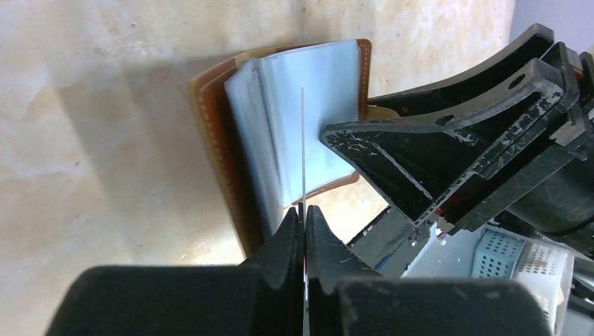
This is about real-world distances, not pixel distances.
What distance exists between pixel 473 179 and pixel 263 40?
0.134m

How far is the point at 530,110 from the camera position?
0.412 feet

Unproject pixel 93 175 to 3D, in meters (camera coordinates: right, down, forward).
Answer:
(-0.083, 0.003, 0.132)

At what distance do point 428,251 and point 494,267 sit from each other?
359 mm

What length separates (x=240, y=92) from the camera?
14.8 centimetres

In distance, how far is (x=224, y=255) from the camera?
19.4 centimetres

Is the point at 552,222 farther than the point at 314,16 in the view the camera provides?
No

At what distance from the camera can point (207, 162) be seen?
0.559ft

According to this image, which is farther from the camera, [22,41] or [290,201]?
[290,201]

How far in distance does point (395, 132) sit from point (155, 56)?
0.396 feet

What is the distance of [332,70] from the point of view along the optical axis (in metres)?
0.186

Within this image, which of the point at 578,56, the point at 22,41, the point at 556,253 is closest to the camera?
the point at 22,41

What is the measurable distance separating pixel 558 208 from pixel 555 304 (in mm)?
677

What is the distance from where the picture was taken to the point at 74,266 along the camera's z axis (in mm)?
135

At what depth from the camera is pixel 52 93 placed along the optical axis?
11.7 cm

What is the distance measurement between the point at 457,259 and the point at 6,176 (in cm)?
68.7

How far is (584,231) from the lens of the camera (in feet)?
0.491

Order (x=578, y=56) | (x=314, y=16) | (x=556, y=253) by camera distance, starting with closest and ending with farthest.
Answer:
(x=578, y=56)
(x=314, y=16)
(x=556, y=253)

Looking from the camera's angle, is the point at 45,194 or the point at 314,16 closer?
the point at 45,194

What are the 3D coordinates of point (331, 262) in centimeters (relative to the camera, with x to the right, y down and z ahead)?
(0.9, 2.4, 8.1)

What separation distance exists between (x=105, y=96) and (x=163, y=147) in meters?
0.032

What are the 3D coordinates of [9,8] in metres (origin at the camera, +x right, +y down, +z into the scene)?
(-0.091, -0.050, 0.104)

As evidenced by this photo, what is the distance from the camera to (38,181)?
11.9cm
